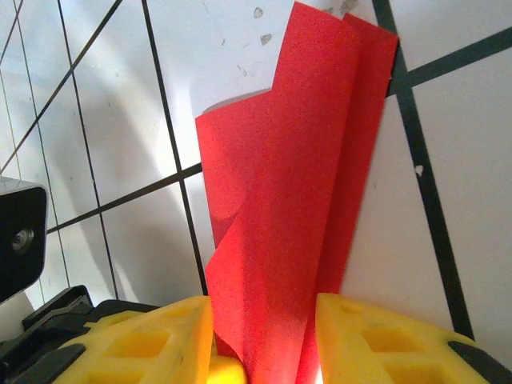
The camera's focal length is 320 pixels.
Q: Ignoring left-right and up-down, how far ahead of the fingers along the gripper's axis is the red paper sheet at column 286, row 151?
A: About 1.8 cm along the axis.
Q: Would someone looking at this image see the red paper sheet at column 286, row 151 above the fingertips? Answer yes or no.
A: Yes.
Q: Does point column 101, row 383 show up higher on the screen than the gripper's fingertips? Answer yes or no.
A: No.
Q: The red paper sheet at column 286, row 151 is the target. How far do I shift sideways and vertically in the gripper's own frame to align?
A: The gripper should go 0.7 cm to the right and 4.3 cm up.
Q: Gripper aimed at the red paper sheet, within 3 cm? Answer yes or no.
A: no
